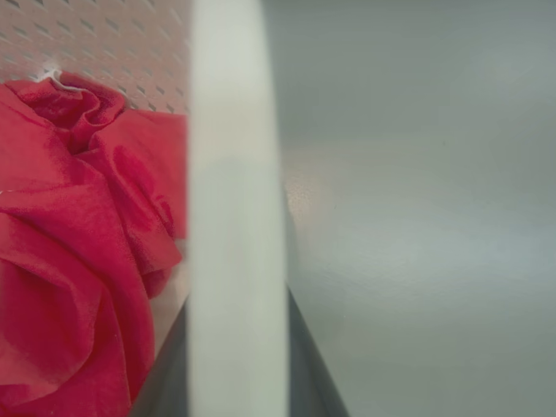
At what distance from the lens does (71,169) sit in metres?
0.134

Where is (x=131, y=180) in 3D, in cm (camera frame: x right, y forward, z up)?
(-7.8, 15.3, 1.5)

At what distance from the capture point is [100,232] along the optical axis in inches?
5.43

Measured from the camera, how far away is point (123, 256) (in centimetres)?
14.3

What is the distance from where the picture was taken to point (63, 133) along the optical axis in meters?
0.139

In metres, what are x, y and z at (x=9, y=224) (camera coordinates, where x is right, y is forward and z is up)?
(-0.119, 0.117, -0.006)

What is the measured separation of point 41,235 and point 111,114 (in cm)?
7.4

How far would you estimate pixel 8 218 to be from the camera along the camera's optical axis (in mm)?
118

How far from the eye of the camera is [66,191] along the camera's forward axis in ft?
0.427

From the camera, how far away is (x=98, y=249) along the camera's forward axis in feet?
0.451

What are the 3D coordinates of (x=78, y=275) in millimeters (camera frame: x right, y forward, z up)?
(-90, 123, -30)

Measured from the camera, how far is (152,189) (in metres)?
0.156

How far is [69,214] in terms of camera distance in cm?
13.1

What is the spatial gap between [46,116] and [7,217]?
55 mm
